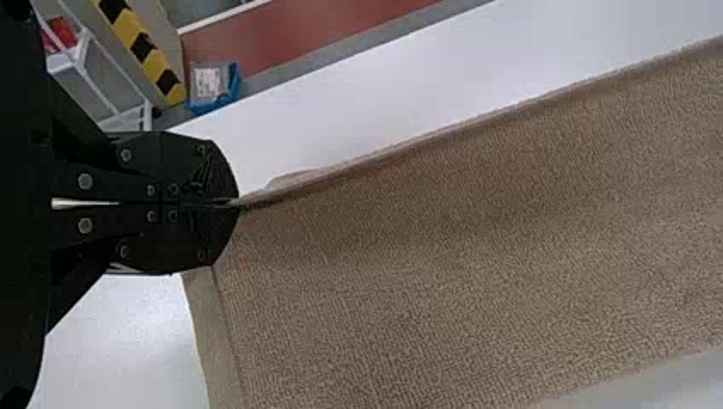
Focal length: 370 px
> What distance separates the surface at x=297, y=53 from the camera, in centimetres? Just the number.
198.3
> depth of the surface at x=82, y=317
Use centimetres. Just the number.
23.6
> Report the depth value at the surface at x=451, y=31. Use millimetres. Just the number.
347
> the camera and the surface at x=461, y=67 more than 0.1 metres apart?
Yes.
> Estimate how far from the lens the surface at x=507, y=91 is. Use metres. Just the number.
0.284
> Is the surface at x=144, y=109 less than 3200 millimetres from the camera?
Yes.
